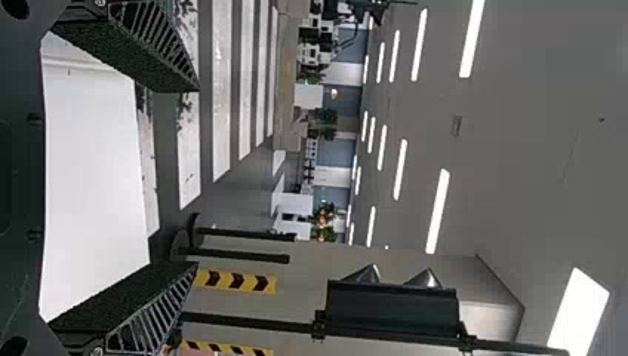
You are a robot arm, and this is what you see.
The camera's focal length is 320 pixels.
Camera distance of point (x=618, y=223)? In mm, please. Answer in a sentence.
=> The estimated depth of point (x=618, y=223) from the camera is 1725 mm.
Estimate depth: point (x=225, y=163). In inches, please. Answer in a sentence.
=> Looking through the camera, point (x=225, y=163) is about 140.2 in away.
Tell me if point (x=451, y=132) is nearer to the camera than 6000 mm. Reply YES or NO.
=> YES
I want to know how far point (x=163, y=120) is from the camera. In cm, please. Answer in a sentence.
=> The distance from the camera to point (x=163, y=120) is 212.9 cm.
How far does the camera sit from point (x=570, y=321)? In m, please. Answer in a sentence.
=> Point (x=570, y=321) has a depth from the camera of 1.963 m.
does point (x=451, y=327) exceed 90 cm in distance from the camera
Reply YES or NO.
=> YES
